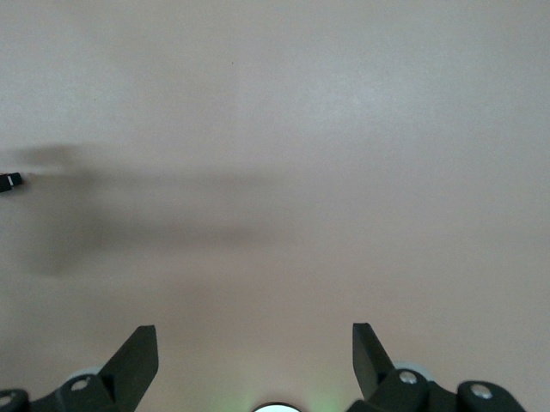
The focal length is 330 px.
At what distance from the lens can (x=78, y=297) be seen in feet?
2.185

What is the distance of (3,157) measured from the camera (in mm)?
609

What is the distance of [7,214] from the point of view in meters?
0.634

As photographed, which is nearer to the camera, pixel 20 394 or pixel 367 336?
pixel 20 394

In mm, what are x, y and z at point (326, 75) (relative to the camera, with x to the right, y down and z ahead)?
(82, -218, 549)

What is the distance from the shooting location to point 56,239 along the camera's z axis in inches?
25.26

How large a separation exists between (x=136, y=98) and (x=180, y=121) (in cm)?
8.5

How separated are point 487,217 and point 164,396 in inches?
29.29

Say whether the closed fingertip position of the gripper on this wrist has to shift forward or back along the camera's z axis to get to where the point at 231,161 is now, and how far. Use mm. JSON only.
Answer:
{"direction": "forward", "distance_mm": 426}

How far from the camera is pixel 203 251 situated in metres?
0.634

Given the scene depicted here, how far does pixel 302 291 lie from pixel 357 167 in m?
0.257

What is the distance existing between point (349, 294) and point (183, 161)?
39.8 centimetres

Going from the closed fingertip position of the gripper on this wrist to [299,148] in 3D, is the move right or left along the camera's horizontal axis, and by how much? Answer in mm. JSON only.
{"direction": "right", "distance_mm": 50}

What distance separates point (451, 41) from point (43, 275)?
0.859 metres

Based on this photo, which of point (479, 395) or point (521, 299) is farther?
point (521, 299)

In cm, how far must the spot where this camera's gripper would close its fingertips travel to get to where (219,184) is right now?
45.9

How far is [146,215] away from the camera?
623mm

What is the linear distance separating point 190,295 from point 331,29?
21.38 inches

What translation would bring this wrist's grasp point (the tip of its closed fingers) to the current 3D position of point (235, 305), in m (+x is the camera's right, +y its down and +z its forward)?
(-0.072, 0.134, 0.492)

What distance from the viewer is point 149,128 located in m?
0.584

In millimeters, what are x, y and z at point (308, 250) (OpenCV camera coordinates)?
(58, 80, 623)

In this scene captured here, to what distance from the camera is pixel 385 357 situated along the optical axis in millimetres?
118

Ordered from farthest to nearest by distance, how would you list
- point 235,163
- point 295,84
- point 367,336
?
point 235,163 > point 295,84 > point 367,336

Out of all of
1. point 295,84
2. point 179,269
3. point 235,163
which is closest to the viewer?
point 295,84

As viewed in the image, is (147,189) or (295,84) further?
(147,189)

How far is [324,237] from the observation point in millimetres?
615

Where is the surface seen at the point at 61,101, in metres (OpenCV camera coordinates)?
(-0.380, -0.186, 0.580)
